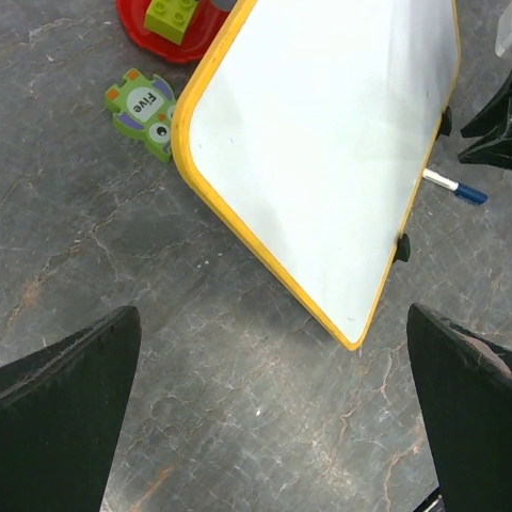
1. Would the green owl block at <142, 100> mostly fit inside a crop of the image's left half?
Yes
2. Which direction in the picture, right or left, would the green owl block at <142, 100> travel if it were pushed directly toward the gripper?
Right
